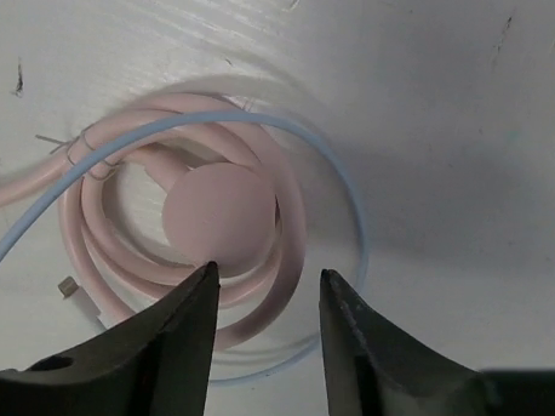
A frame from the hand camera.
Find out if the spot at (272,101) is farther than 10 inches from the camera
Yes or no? No
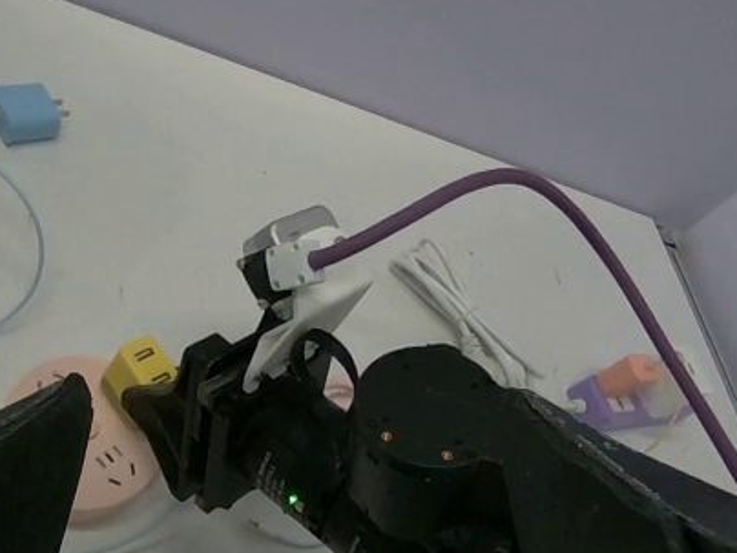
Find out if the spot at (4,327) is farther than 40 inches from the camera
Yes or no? No
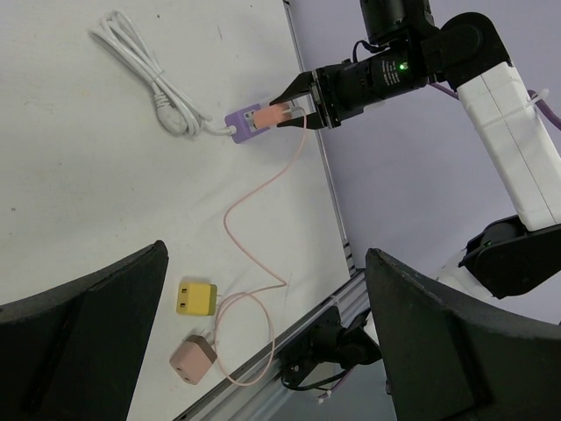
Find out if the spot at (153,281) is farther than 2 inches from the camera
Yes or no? Yes
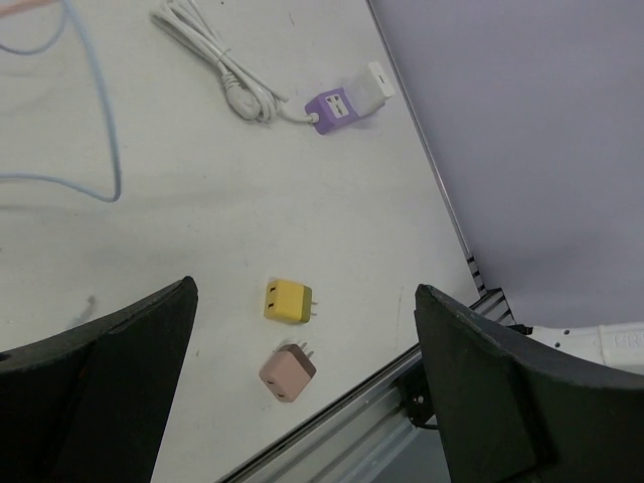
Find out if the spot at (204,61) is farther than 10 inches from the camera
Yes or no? Yes
